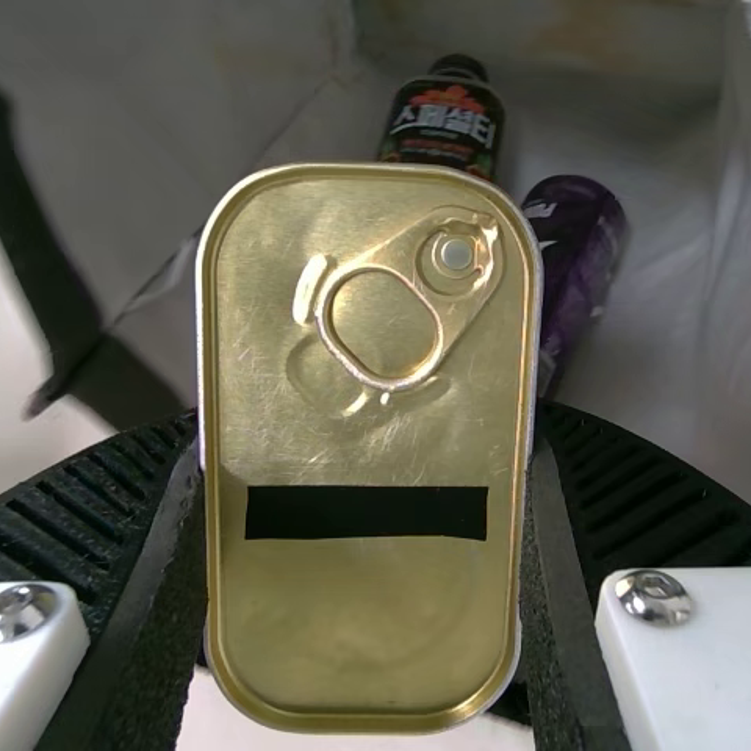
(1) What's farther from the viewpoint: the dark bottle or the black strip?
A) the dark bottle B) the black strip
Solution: A
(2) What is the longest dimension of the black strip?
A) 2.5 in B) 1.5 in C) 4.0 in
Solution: B
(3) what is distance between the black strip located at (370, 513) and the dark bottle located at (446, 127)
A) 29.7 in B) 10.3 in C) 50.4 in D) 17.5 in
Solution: B
